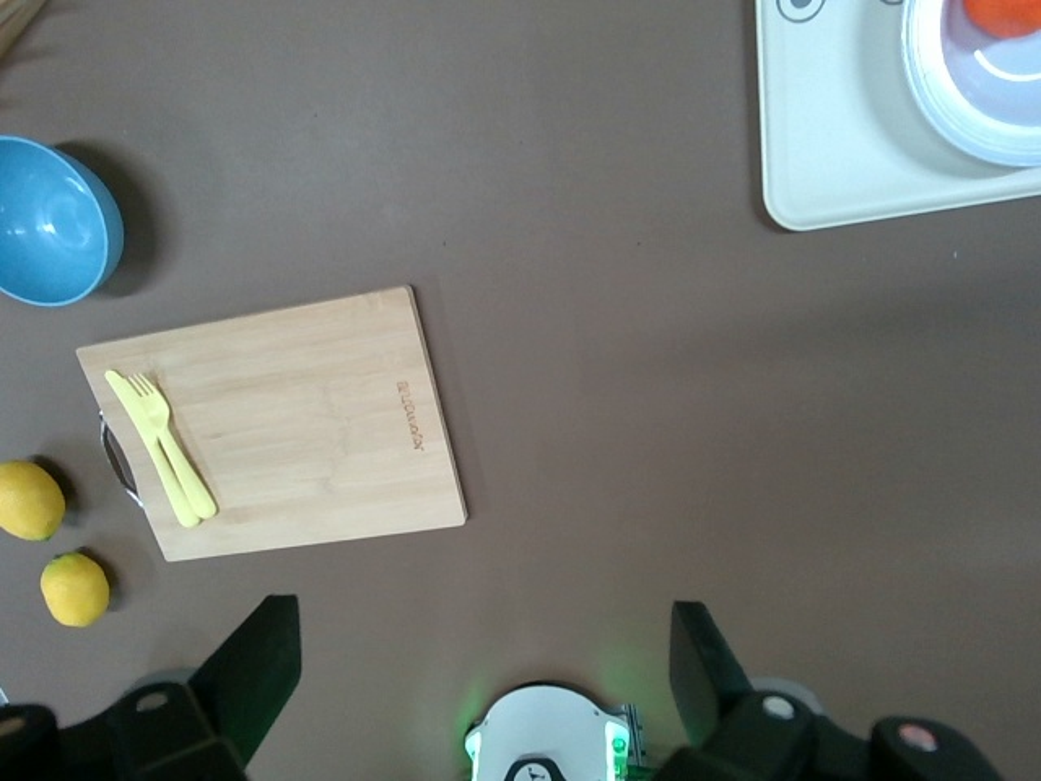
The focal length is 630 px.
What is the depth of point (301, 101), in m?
0.516
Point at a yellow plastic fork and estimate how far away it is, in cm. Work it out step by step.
Pixel: (153, 402)
Opposite edges: (139, 375), (210, 516)
Apparent size = √((210 - 139)² + (516 - 375)²) = 158 px
Real size ≈ 15.4 cm
Depth = focal length × real size / apparent size = 630 × 15.4 / 158 = 61.4 cm
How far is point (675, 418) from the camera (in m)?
0.586
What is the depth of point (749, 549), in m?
0.626
